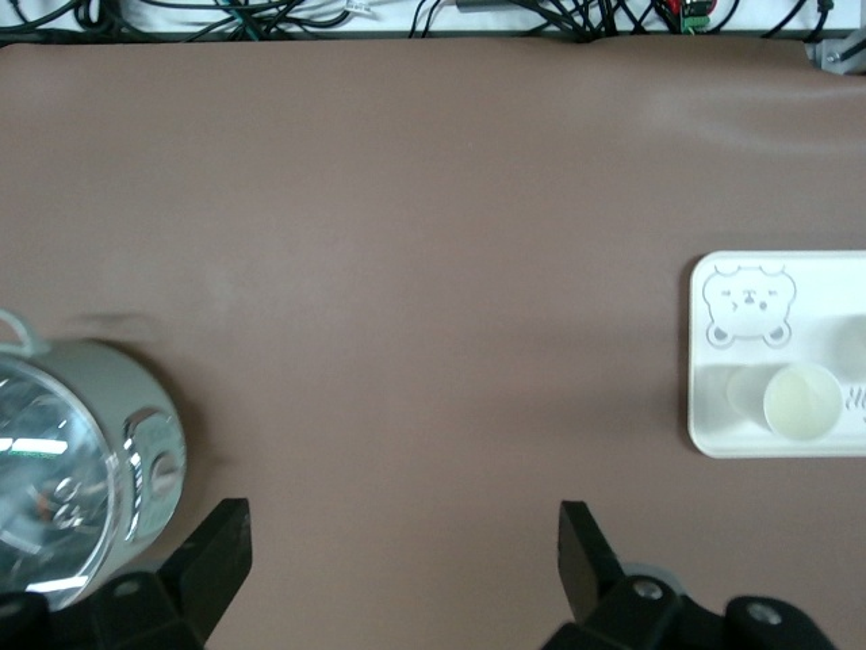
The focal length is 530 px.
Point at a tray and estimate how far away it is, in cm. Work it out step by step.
Pixel: (717, 392)
Endpoints: (776, 252), (776, 457)
Span in the image = 457 − 252 = 205 px
Real span ≈ 22.4 cm
Distance from the camera = focal length × real span ÷ span in the image = 530 × 22.4 ÷ 205 = 57.9 cm
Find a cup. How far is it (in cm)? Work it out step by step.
Pixel: (801, 404)
Endpoints: (785, 366), (785, 436)
Span in the image = 436 − 366 = 70 px
Real span ≈ 6.8 cm
Distance from the camera = focal length × real span ÷ span in the image = 530 × 6.8 ÷ 70 = 51.5 cm
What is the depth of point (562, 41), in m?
0.568
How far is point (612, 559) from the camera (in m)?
0.118
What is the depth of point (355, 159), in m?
0.565
